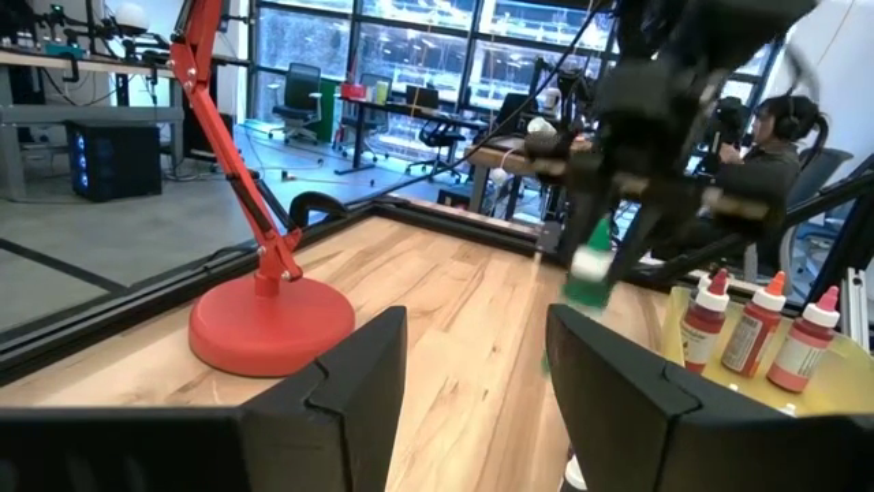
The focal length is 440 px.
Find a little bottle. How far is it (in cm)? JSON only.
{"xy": [811, 334], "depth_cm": 46.3}
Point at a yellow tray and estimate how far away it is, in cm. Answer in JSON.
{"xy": [839, 394], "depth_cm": 49.3}
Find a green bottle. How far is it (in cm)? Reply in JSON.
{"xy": [587, 291], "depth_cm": 32.0}
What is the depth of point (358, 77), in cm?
435.0
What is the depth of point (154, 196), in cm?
320.8
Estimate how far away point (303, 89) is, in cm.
454.3
